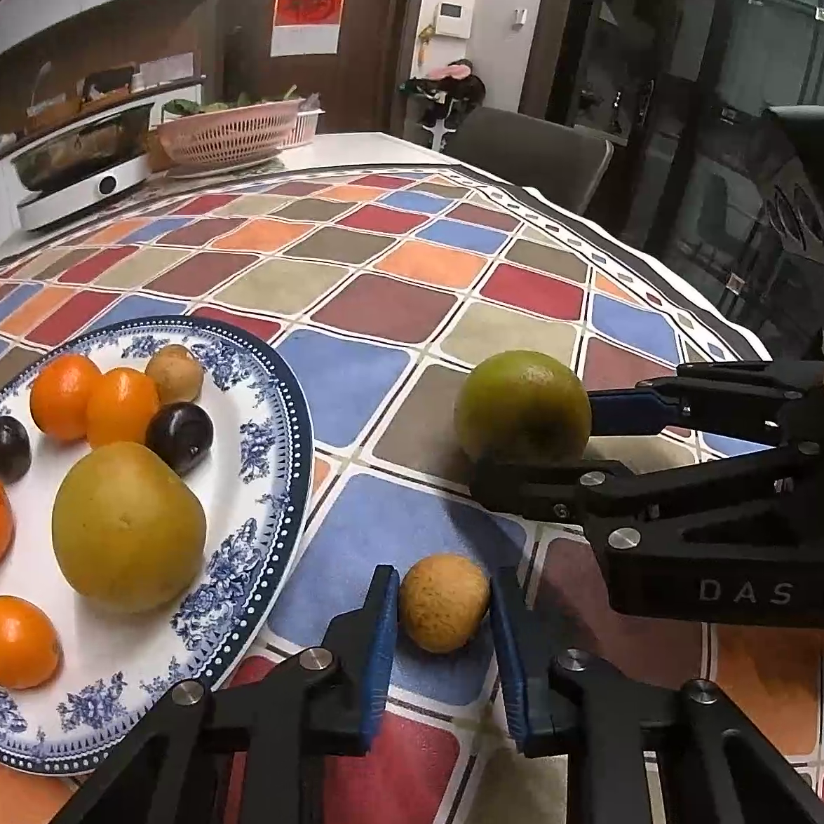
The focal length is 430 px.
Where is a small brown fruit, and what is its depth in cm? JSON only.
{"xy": [444, 602], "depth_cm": 10.8}
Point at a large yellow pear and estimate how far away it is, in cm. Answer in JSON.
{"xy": [125, 530], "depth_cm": 8.6}
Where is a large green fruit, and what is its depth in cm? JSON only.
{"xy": [522, 408], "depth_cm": 13.5}
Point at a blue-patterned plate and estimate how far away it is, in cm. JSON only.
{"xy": [266, 442], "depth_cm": 14.6}
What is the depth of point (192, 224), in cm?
32.0
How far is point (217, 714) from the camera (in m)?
0.064
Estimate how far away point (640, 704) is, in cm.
6.7
